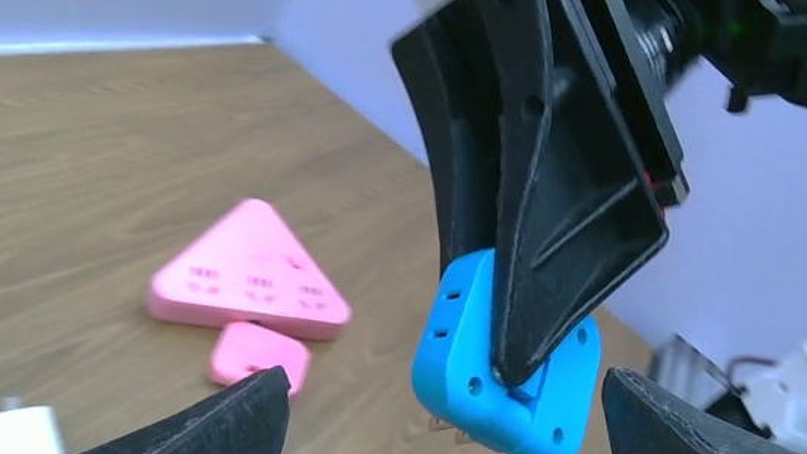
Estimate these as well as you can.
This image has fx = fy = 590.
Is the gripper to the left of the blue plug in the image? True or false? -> True.
